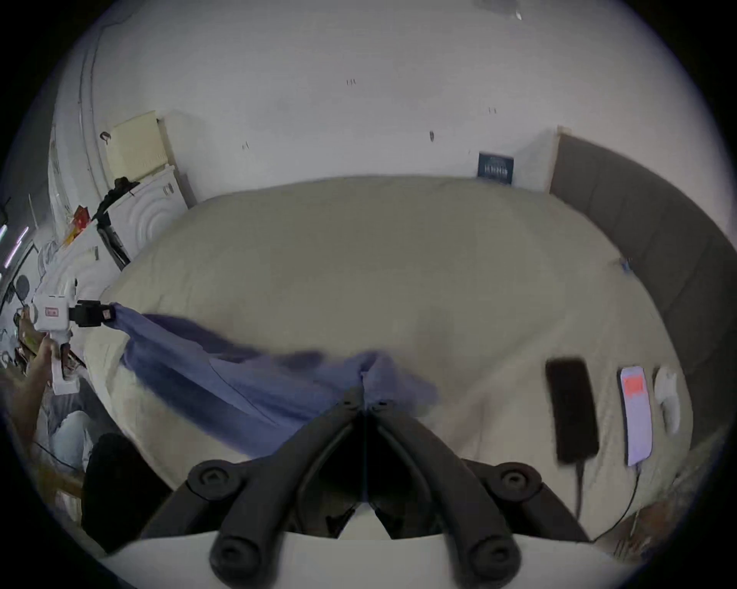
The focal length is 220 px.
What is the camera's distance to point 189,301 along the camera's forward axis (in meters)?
0.372

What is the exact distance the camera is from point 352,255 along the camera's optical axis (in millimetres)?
418

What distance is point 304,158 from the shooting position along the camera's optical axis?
932 millimetres

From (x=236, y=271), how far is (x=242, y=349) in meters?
0.220

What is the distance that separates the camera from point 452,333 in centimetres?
27.7

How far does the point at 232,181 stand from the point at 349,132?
0.793 meters

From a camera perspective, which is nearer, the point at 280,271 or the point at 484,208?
the point at 280,271

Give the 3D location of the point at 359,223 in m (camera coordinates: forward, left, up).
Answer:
(0.520, 0.024, 0.177)

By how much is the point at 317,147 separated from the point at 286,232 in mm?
657

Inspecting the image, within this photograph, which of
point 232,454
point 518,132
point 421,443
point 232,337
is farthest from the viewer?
point 518,132

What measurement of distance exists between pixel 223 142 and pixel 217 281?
43.33 inches

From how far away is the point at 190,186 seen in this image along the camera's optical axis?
1093 mm

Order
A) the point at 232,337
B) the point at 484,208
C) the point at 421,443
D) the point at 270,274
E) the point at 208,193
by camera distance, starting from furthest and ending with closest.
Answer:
the point at 208,193 → the point at 484,208 → the point at 270,274 → the point at 232,337 → the point at 421,443

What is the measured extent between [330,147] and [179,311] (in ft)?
3.079

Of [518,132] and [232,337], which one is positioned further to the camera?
[518,132]

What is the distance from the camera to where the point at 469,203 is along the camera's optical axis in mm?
574

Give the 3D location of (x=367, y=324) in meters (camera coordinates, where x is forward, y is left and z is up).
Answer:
(0.301, 0.002, -0.041)

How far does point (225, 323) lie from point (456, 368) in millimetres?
365

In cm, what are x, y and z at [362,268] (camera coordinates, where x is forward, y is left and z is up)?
(38.9, 1.1, 4.8)

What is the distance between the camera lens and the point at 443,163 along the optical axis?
84.8 centimetres

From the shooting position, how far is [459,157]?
81.1 cm

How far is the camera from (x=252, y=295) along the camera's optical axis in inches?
14.34

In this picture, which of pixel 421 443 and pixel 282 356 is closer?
pixel 421 443
